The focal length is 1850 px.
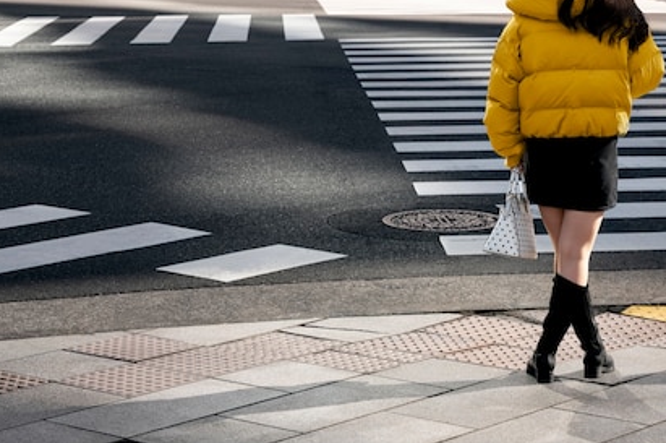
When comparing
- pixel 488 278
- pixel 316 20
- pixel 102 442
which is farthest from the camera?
pixel 316 20

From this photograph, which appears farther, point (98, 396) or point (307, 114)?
point (307, 114)

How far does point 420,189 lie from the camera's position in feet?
40.9

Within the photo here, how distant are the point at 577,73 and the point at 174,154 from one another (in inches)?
311

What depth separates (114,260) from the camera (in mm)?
10049

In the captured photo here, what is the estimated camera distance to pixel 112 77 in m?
21.2

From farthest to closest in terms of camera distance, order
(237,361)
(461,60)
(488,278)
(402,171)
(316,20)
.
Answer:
1. (316,20)
2. (461,60)
3. (402,171)
4. (488,278)
5. (237,361)

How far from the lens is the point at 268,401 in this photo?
22.1 feet

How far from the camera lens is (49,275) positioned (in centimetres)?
968

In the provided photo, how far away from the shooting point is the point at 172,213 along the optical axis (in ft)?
38.0

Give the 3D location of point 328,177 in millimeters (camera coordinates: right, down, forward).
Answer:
(-34, -307, 13013)

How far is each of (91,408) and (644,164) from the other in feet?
25.4

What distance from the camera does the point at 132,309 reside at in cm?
868

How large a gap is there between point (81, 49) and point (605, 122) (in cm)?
1910

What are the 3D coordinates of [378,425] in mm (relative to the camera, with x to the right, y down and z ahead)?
(155, 698, 6336)

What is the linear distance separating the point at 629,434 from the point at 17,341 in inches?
117

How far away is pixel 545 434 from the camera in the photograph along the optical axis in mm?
6204

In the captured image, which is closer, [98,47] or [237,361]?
[237,361]

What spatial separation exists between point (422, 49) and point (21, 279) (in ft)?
52.2

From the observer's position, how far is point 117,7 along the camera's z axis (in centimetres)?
3592

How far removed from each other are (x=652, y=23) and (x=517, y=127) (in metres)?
23.7

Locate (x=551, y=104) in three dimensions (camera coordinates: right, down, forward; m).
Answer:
(0.80, -0.43, 6.74)

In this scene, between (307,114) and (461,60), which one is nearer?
(307,114)
